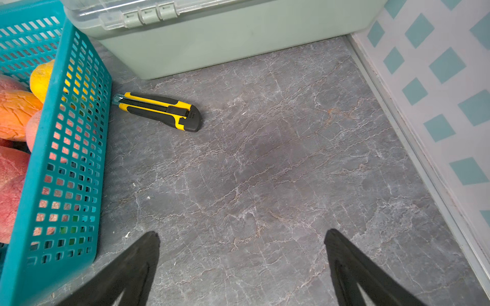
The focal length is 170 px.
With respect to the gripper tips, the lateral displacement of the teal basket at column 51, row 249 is 17.4 centimetres to the left.
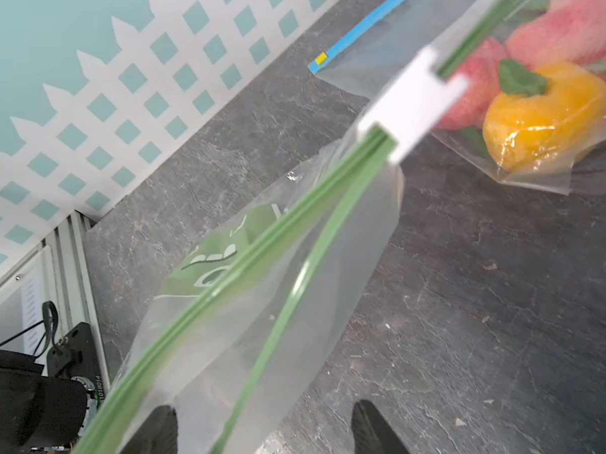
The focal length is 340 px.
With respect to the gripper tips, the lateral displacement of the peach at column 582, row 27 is 23.3 centimetres to the right.
